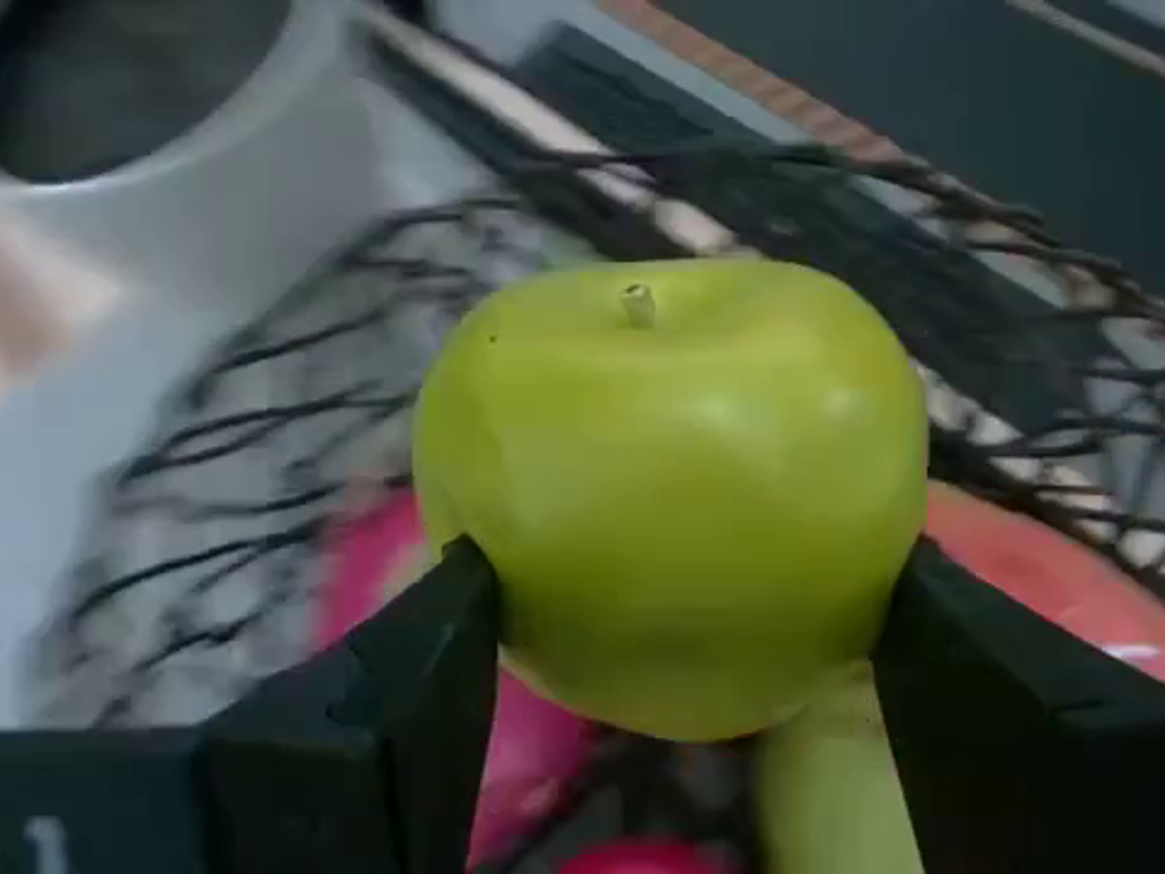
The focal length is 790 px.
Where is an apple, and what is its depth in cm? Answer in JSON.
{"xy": [668, 489], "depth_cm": 8.3}
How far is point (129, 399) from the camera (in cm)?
38.5
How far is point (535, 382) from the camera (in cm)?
9.0
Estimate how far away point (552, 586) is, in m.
0.090
